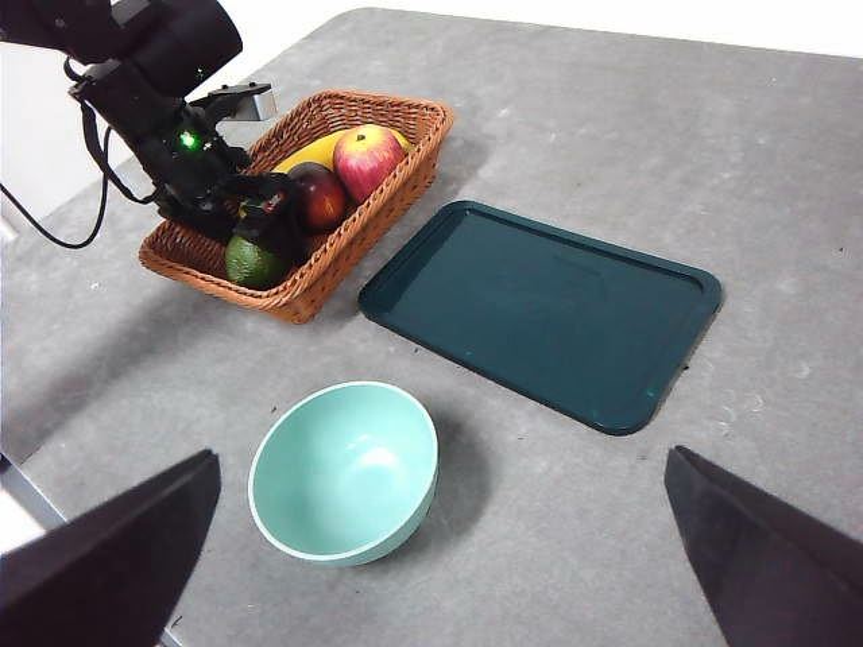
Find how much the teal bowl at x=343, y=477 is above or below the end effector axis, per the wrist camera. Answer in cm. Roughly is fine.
About 18 cm down.

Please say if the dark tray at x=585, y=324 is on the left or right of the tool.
Should be right.

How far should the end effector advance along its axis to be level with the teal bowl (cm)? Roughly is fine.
About 25 cm, forward only.

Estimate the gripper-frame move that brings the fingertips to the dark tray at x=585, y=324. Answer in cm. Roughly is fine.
Move 11 cm right, 10 cm down and 34 cm forward.

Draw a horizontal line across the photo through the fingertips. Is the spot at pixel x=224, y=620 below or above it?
The spot at pixel x=224, y=620 appears below the fingertips in the photo.

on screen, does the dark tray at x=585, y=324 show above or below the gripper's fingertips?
The dark tray at x=585, y=324 appears above the gripper's fingertips in the image.

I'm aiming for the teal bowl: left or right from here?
The teal bowl? left.

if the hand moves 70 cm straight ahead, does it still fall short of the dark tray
Nope.

